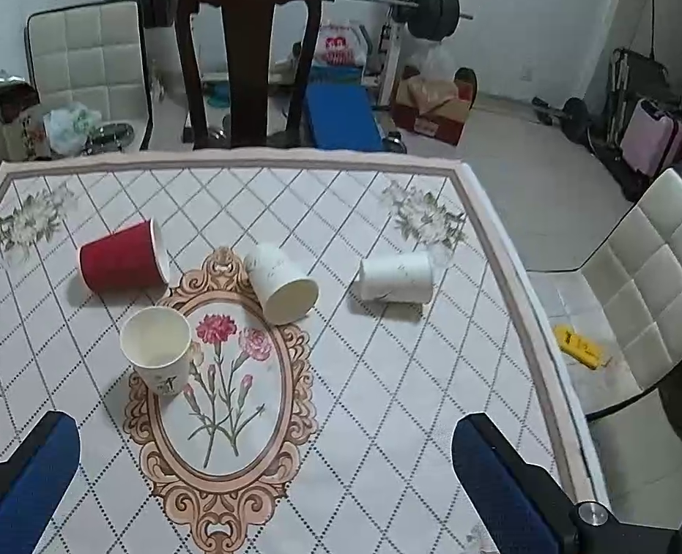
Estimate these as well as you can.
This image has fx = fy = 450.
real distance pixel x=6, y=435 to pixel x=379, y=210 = 62 cm
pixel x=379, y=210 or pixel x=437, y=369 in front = Pixel x=437, y=369
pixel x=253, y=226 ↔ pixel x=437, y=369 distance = 33 cm
